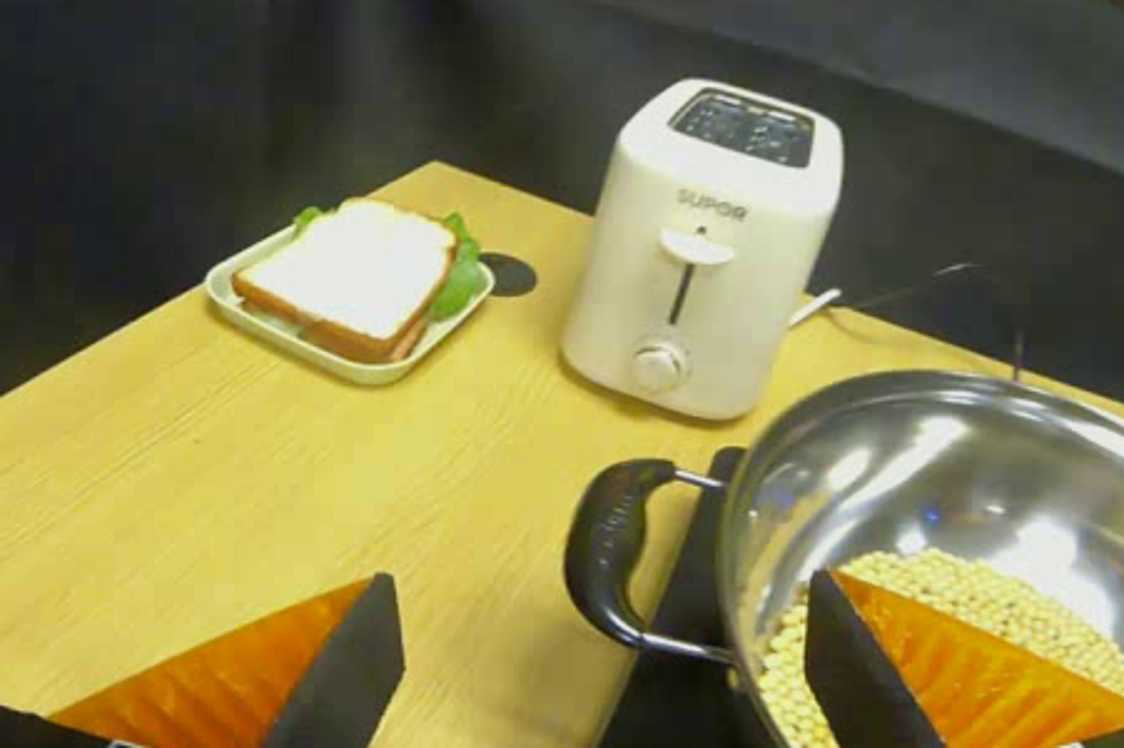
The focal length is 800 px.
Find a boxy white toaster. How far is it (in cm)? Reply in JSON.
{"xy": [726, 160], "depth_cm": 38.0}
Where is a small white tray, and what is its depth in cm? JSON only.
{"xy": [272, 327], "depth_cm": 37.2}
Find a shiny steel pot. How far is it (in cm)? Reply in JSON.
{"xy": [960, 465], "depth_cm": 32.3}
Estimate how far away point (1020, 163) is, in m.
0.634
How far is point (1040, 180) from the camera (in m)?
0.636
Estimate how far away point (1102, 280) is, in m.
0.655
